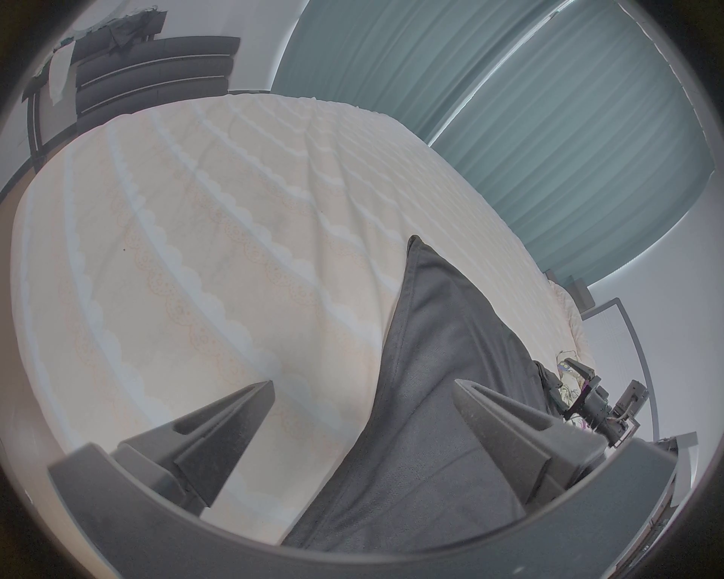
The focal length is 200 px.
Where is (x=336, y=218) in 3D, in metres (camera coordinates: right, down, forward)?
(-0.029, -0.087, 0.227)

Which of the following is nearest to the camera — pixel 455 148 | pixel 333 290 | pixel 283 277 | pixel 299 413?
pixel 299 413

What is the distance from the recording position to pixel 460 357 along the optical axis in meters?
0.214

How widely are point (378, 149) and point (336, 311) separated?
0.478m

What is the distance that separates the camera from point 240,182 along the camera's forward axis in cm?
18.6

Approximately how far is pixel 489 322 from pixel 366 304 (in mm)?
229

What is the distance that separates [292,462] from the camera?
0.327 feet

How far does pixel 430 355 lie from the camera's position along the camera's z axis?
7.68 inches

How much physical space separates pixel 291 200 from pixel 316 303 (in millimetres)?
129

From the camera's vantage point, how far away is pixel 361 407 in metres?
0.143

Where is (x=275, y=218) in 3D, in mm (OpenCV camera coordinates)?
(-88, -75, 186)

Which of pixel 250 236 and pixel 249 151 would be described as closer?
pixel 250 236

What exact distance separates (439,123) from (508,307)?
134.4cm

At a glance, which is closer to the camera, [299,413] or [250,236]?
[299,413]

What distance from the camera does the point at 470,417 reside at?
70mm

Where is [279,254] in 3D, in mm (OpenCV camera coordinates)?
(-74, -33, 169)

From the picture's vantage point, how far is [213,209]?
0.506 feet

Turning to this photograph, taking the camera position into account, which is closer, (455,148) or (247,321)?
(247,321)

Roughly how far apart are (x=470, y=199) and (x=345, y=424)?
2.895 feet

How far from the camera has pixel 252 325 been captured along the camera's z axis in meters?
0.132

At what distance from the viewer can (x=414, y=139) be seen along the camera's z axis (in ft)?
2.666

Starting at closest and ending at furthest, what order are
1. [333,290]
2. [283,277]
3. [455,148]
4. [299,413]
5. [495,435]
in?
[495,435] < [299,413] < [283,277] < [333,290] < [455,148]

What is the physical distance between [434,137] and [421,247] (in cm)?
135.8
